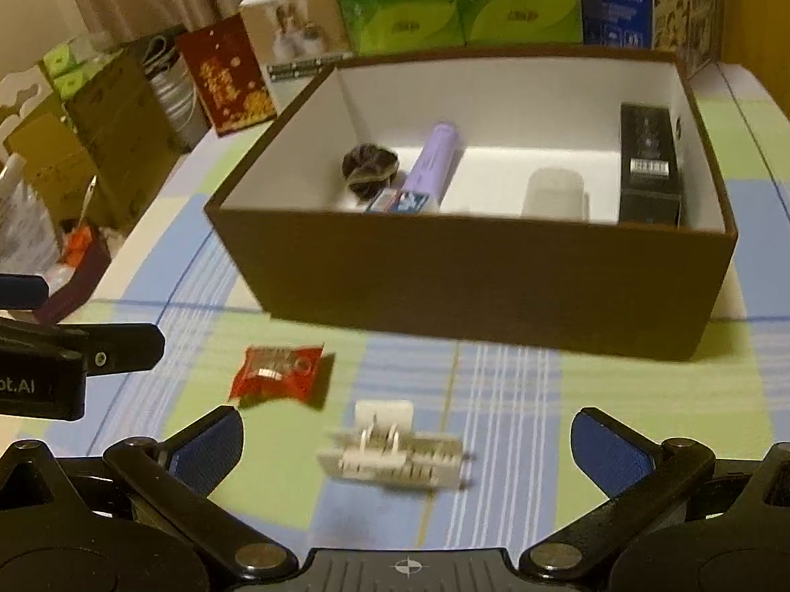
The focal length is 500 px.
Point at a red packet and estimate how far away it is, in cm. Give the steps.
Position in the image: (278, 371)
Edge pixels: (274, 398), (277, 347)
Apparent size = √((277 - 274)² + (398 - 347)²) = 51 px
True size ≈ 3.7 cm
Depth = focal length · true size / apparent size = 500 · 3.7 / 51 = 36.3 cm
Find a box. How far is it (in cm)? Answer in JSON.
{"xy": [476, 283], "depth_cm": 30.4}
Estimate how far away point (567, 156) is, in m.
0.470
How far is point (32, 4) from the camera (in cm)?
132.6
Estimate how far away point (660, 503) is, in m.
0.068
